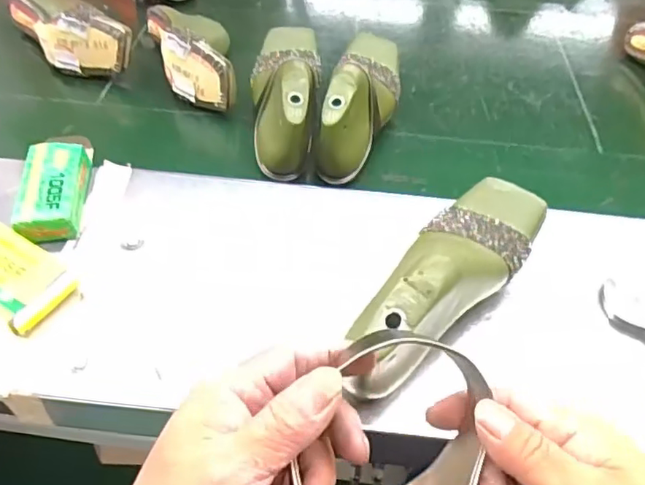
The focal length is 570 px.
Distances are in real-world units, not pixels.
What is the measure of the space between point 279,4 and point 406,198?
0.52m

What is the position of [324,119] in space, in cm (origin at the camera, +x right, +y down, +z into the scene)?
(0.2, -12.3, 56.8)

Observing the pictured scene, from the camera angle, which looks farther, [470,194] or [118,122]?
[118,122]

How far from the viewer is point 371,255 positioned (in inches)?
20.23

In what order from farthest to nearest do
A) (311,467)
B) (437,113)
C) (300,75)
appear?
1. (437,113)
2. (300,75)
3. (311,467)

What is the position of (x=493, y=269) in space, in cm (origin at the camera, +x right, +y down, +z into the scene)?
(13.2, 2.0, 43.6)

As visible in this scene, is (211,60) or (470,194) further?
(211,60)

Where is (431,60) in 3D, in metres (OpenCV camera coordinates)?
(0.157, -0.261, 0.819)

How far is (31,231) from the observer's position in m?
0.49

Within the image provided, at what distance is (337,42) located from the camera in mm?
823

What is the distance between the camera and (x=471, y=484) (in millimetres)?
269

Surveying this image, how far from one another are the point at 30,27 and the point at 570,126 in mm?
727

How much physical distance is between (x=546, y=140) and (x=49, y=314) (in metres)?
0.60

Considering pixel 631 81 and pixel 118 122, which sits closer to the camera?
pixel 118 122

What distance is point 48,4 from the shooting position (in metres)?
0.74

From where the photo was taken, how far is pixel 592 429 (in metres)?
0.26

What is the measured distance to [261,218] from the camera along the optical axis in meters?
0.54

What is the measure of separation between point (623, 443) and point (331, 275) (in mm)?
297

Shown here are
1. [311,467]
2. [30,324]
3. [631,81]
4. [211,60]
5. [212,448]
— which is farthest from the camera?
[631,81]

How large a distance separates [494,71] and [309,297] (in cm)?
48.8

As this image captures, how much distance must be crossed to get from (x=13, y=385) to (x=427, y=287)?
12.15 inches

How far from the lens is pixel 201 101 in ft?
2.27

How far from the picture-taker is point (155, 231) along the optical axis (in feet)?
1.70
